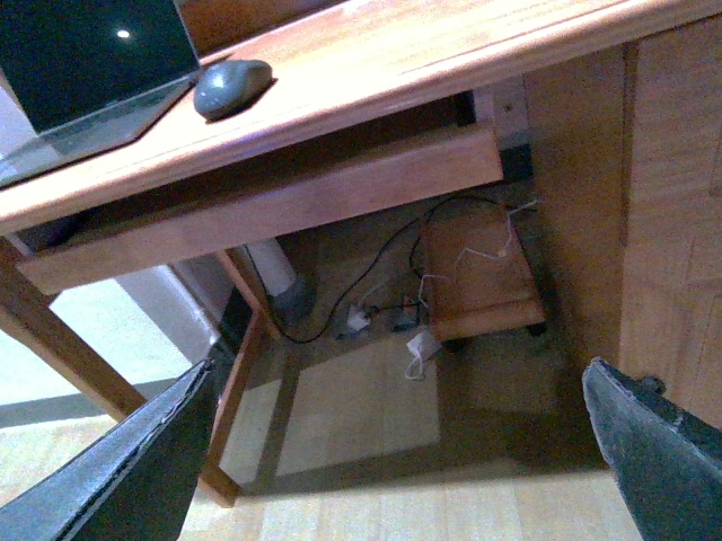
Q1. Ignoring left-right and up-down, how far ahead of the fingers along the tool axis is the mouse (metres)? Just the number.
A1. 0.356

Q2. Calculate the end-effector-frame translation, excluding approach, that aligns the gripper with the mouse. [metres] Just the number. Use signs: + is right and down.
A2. -0.125, -0.018

